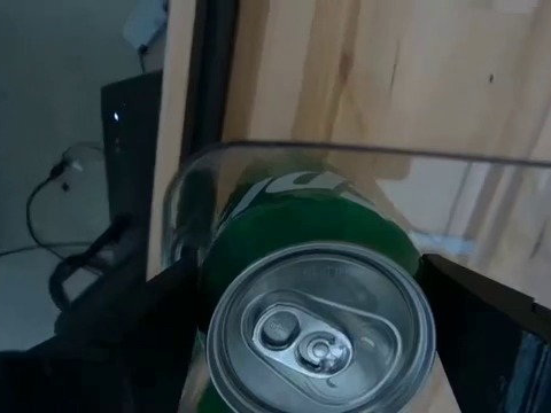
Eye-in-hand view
* **jaw tip to the green can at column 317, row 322 distance:** 26 millimetres
